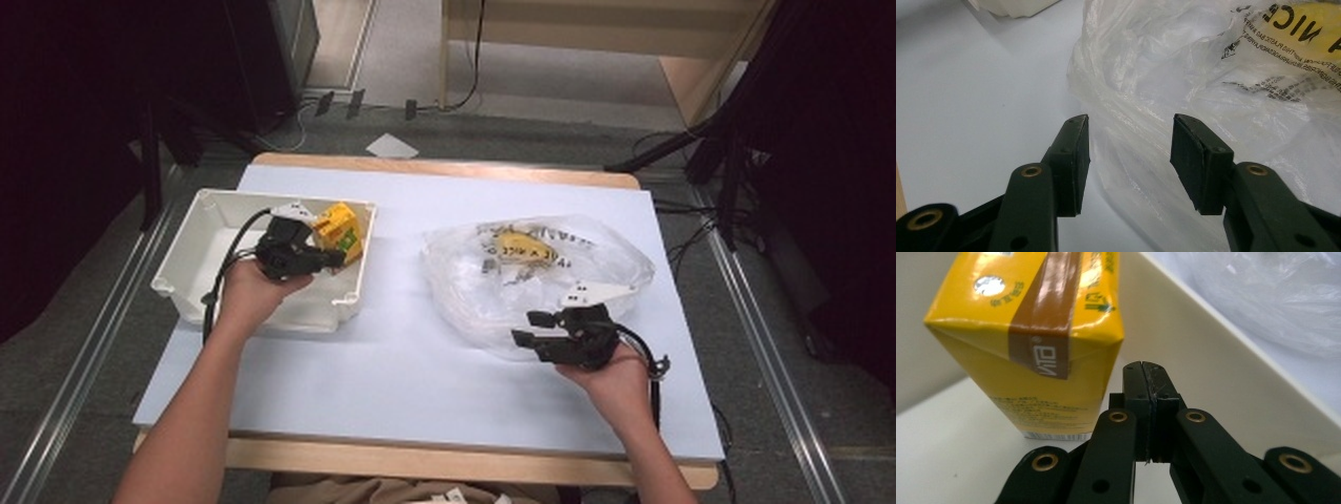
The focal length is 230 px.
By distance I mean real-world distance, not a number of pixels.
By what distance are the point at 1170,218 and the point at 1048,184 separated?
0.10 m

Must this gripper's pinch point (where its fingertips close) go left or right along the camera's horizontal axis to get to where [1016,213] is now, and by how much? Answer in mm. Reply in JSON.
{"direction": "left", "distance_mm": 33}

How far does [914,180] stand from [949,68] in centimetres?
13.4

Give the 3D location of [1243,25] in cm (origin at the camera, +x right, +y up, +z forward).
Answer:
(9.9, 7.9, 17.9)

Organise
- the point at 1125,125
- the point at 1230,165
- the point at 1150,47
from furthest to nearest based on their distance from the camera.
the point at 1150,47
the point at 1125,125
the point at 1230,165

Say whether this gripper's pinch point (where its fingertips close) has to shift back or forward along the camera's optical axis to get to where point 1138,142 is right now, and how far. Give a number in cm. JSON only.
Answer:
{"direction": "forward", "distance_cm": 6.0}

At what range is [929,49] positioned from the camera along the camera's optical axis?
0.29 metres

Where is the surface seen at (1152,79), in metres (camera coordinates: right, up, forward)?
(0.030, 0.041, 0.200)

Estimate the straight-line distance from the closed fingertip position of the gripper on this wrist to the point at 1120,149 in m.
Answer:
0.06

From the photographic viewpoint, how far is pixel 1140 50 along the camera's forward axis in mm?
215

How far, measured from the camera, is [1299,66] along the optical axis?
6.68 inches

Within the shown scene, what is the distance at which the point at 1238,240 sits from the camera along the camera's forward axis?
6.5cm

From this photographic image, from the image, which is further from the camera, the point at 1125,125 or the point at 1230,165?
the point at 1125,125

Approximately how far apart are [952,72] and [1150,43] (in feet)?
0.72

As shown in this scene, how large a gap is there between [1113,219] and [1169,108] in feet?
0.31

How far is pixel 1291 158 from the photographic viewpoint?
0.15 meters

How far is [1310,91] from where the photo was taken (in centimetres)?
16.8

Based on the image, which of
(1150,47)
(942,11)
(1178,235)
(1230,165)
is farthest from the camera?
(942,11)

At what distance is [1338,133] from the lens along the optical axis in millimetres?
149

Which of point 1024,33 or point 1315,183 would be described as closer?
point 1315,183

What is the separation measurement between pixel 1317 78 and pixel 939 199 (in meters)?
0.30

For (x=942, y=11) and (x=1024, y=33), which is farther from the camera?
(x=942, y=11)

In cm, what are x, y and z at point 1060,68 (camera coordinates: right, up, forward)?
(-5.8, 5.7, 22.9)

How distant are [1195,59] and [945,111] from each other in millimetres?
242

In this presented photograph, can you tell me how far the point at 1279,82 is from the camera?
0.585 feet

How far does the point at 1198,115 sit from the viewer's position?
0.18m

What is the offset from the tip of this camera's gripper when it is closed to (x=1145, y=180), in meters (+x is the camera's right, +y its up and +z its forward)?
(0.010, -0.031, 0.043)
